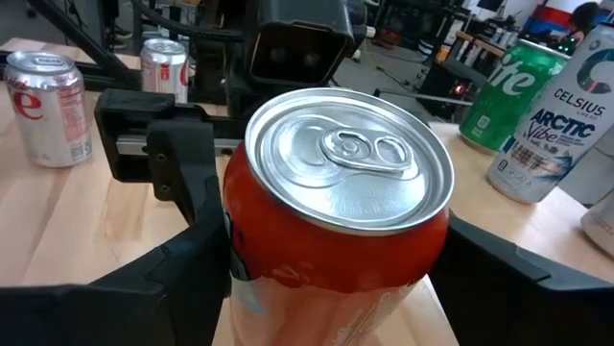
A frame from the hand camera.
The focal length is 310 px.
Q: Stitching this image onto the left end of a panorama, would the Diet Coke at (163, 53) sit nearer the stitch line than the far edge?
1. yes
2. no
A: 2
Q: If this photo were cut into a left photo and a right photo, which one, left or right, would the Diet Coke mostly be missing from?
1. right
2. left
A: 1
